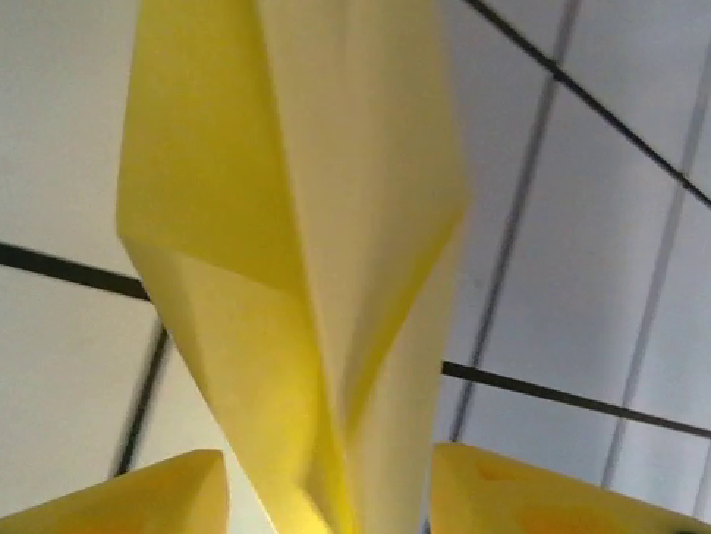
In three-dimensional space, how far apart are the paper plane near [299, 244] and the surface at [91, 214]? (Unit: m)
0.043 m
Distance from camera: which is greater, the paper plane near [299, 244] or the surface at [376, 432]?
the surface at [376, 432]
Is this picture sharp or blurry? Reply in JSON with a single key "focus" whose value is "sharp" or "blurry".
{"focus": "blurry"}
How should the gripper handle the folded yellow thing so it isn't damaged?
Grip it lightly to avoid creasing it.
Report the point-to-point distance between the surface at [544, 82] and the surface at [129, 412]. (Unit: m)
0.155 m
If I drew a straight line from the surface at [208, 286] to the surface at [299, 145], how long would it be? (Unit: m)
0.036 m
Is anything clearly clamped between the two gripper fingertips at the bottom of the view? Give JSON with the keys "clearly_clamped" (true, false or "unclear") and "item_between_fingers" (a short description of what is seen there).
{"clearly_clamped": "unclear", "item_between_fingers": "folded yellow paper-like item"}
